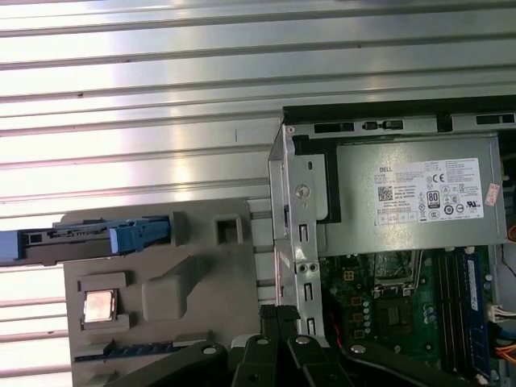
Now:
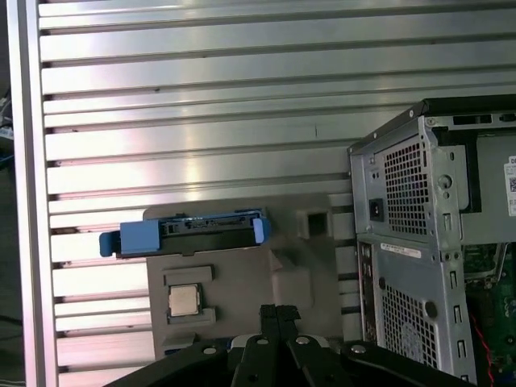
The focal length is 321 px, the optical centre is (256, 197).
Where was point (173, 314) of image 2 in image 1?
[87, 320]
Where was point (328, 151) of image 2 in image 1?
[249, 156]
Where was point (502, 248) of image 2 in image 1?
[417, 255]
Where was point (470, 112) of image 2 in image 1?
[332, 120]
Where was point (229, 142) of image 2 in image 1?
[150, 147]
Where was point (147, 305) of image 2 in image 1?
[65, 311]
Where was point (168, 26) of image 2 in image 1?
[91, 31]
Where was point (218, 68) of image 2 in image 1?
[140, 73]
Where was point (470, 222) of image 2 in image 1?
[336, 232]
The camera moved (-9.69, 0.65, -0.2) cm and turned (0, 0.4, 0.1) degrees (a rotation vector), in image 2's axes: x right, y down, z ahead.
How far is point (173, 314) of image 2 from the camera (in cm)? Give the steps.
In image 1: (87, 320)
Lens distortion: small
Without the rotation = (87, 320) rotated by (0, -0.4, -0.1) degrees = (84, 321)
Disparity in x = 84 - 173 = -89 px
Pixels from centre = 84 - 256 = -172 px
Depth = (focal length × move right - pixels from centre × move ahead) / disparity = (321 × (-9.69) - (-172) × (-0.2)) / (-89) = (-3110.49 - 34.4) / (-89) = -3144.89 / (-89) = 35.3 cm
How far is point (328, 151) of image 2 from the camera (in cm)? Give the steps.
In image 1: (249, 156)
Lens distortion: small
Without the rotation = (249, 156) rotated by (0, -0.4, -0.1) degrees = (247, 156)
Disparity in x = 247 - 328 = -81 px
Pixels from centre = 247 - 256 = -9 px
Depth = (focal length × move right - pixels from centre × move ahead) / disparity = (321 × (-9.69) - (-9) × (-0.2)) / (-81) = (-3110.49 - 1.8) / (-81) = -3112.29 / (-81) = 38.4 cm
